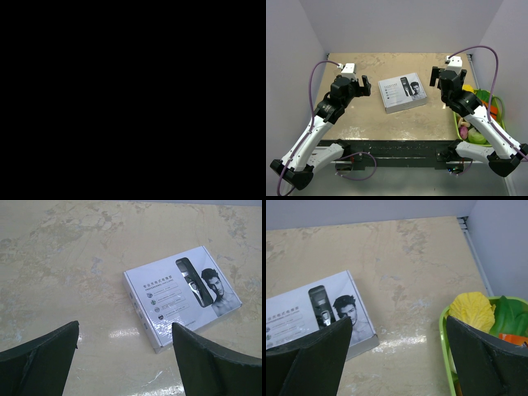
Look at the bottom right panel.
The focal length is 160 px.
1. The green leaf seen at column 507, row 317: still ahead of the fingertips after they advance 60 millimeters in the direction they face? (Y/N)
Y.
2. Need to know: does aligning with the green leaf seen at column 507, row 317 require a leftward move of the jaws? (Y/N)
N.
